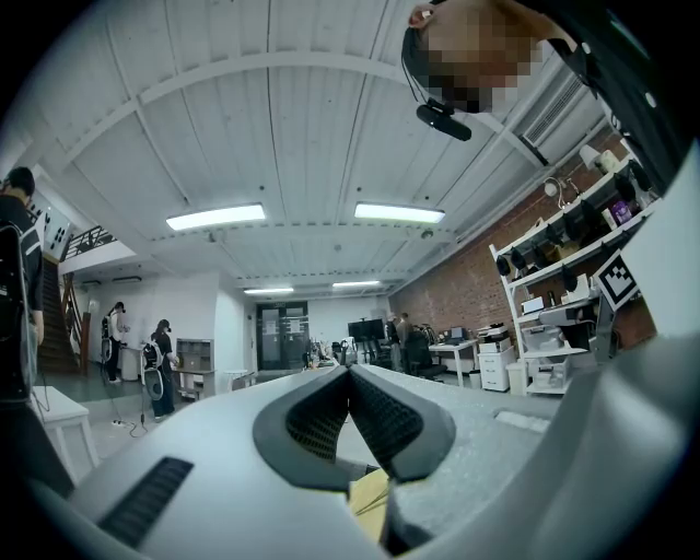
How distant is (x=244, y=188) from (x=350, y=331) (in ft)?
15.49

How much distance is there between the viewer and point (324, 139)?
4.186 feet

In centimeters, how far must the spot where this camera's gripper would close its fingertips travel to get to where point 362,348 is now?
575.3

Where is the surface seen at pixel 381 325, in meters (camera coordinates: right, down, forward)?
(1.123, 1.453, 5.384)

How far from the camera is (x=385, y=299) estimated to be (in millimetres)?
5897

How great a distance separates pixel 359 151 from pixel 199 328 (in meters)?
4.07

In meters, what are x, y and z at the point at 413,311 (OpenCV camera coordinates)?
(1.944, 0.852, 4.616)

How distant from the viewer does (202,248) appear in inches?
97.05

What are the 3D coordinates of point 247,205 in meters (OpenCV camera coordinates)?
(-0.995, -0.771, 1.415)

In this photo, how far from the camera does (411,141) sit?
4.363ft

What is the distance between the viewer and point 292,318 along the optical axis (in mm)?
5254

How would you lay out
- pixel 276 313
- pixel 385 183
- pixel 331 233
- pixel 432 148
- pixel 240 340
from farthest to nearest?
pixel 276 313 → pixel 240 340 → pixel 331 233 → pixel 385 183 → pixel 432 148

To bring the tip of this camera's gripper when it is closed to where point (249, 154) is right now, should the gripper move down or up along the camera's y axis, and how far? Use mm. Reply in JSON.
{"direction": "up", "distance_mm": 1324}

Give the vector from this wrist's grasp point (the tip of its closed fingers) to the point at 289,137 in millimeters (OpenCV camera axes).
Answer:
(-549, -1402, 1085)

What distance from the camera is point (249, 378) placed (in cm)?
340.8

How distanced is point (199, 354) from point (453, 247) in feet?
18.19

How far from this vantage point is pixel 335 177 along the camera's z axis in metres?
1.72

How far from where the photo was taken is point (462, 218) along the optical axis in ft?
8.40

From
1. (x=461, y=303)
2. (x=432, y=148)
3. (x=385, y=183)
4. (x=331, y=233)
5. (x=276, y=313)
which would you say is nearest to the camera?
(x=432, y=148)

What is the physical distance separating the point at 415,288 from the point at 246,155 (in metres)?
4.62

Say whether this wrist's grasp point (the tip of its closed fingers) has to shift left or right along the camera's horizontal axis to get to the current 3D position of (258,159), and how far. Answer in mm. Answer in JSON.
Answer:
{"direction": "left", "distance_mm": 912}

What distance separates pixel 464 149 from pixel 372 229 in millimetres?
1725

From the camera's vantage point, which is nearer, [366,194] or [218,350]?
[366,194]

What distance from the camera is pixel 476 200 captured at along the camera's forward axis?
212.9cm

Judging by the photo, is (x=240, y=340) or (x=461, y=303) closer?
(x=461, y=303)

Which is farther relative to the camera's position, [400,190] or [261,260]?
[261,260]

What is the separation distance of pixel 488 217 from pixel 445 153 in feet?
5.23
